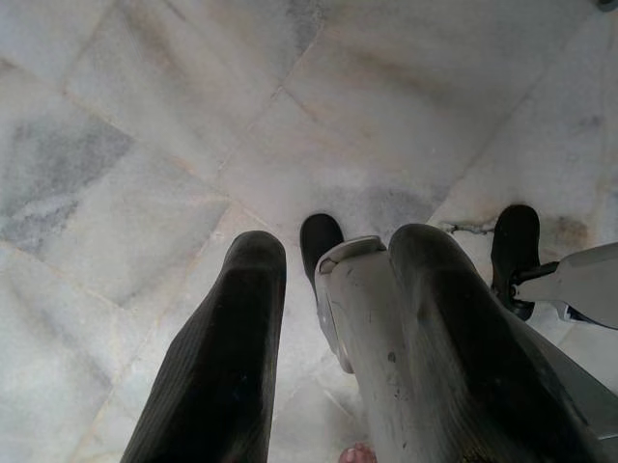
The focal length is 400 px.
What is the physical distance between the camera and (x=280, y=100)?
600 millimetres

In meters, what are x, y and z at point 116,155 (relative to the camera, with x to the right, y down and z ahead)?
(-0.302, -0.116, 0.606)

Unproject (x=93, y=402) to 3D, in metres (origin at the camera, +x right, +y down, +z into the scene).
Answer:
(-0.357, 0.281, 0.639)

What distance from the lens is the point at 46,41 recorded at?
587mm

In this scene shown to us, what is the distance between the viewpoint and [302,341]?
2.092 feet

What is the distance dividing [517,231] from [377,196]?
8.94 inches

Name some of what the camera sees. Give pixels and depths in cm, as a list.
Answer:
- pale tiled floor (146,126): 60.2 cm

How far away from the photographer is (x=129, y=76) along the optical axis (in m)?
0.593

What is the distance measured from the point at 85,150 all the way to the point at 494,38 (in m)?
0.651

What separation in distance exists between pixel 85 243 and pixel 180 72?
304 millimetres

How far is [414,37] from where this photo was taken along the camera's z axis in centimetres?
59.6

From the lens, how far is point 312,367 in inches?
25.22

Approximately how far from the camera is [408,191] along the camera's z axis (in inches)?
24.43

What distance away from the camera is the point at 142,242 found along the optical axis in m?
0.620

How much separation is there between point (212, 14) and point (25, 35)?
0.918ft
